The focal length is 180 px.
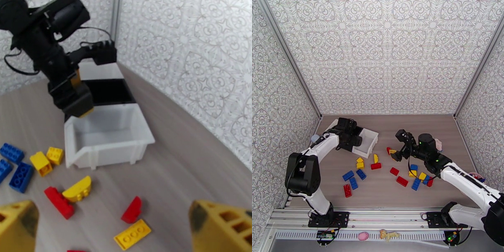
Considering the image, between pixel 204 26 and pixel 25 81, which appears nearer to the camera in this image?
pixel 204 26

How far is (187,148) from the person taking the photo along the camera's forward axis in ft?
1.471

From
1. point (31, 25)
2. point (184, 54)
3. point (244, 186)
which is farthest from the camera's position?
point (184, 54)

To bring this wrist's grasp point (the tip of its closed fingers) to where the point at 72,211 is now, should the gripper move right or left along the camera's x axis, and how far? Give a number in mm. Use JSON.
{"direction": "left", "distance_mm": 92}

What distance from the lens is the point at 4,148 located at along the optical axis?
1.107 feet

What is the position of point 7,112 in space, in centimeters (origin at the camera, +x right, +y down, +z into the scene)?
(-36.7, -4.3, 44.4)

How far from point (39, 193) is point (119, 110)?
266mm

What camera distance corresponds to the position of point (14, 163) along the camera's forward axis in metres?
0.335

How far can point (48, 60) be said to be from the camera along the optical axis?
0.828ft

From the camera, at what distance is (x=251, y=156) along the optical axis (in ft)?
1.408

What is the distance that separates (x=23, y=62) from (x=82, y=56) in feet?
1.421

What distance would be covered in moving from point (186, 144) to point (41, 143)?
385 millimetres

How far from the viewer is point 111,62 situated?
321 millimetres

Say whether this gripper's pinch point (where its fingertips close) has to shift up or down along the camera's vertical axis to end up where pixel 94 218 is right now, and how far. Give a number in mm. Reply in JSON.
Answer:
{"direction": "down", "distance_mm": 125}

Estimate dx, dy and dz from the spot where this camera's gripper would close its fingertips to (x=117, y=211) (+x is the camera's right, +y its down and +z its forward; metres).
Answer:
(-0.012, 0.116, 0.218)

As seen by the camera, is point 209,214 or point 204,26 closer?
point 209,214

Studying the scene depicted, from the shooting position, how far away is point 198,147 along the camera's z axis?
18.04 inches

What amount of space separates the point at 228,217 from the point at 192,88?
1.761 feet

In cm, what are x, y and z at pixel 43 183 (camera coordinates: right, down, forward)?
(-17.3, 12.2, 31.9)

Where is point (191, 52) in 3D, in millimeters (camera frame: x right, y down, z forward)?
(218, -238, 496)

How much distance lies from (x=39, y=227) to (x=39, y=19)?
364 millimetres

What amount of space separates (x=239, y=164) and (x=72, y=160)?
0.467 m

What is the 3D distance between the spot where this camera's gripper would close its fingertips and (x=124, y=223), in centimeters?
24.2

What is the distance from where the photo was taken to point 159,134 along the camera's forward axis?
1.549ft

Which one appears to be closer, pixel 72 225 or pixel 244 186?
pixel 72 225

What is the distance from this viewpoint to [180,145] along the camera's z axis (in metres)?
0.453

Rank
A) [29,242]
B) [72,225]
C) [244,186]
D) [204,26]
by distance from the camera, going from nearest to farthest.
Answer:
1. [29,242]
2. [72,225]
3. [244,186]
4. [204,26]
